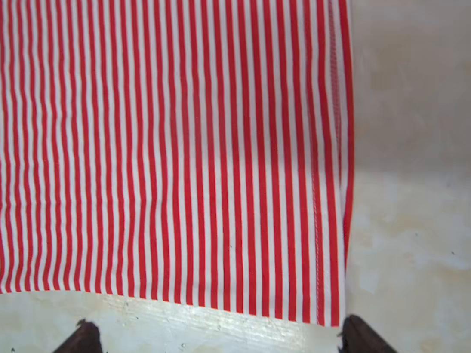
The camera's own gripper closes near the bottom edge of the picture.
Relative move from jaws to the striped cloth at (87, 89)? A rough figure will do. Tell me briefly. That's 115mm to the left, 39mm up and 180mm forward.
